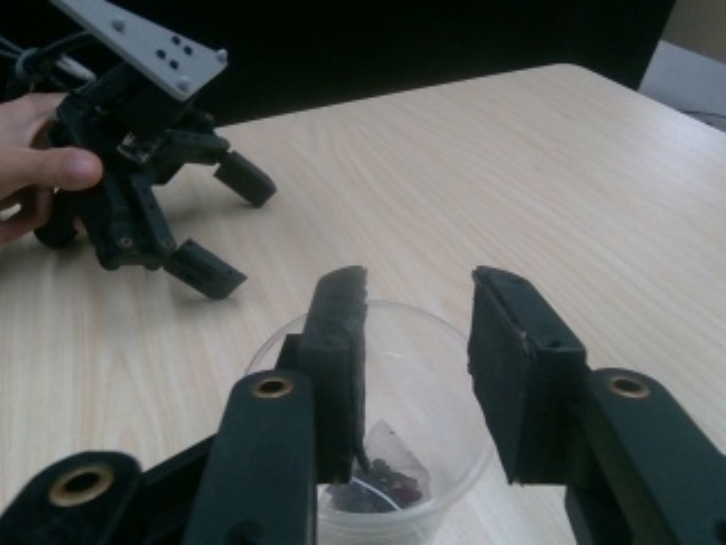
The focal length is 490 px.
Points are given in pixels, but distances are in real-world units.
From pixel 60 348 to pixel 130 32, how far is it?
0.17 metres

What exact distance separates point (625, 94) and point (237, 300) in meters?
0.45

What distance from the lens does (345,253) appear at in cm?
32.0

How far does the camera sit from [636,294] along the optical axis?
0.29m

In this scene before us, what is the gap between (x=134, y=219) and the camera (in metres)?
0.26

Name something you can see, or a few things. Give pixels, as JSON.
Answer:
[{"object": "cup", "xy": [393, 432]}]

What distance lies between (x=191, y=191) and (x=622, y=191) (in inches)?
12.85

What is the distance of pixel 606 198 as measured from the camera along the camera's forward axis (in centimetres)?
36.3

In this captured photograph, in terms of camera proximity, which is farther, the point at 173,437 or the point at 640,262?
the point at 640,262

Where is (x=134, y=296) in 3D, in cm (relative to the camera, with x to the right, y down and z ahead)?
(-13.4, 1.4, 29.4)

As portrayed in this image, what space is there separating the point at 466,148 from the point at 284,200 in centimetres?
16.4

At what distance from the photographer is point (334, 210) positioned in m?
0.35

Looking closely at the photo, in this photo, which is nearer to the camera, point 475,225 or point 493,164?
point 475,225

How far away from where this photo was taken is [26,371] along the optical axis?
256 millimetres

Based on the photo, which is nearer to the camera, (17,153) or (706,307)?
(17,153)

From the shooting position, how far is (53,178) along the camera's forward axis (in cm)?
24.3

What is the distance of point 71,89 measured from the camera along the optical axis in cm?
25.8

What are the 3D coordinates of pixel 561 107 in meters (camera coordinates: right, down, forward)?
(0.194, -0.161, 0.476)
